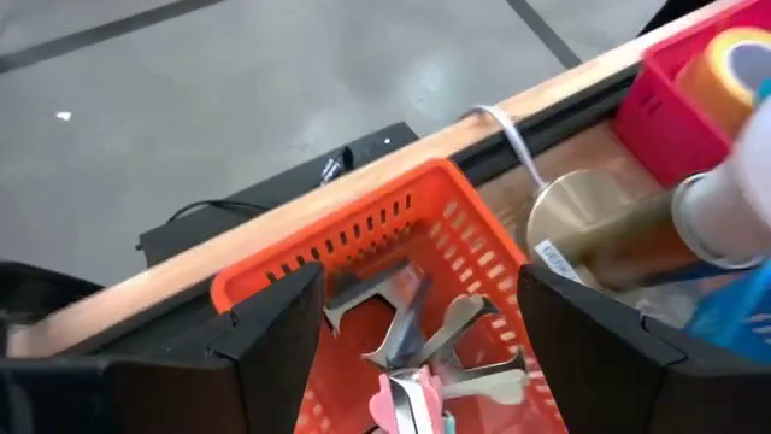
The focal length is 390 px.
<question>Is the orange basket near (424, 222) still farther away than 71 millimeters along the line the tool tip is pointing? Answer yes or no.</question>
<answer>Yes</answer>
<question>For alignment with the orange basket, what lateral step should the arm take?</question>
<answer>9 millimeters right</answer>
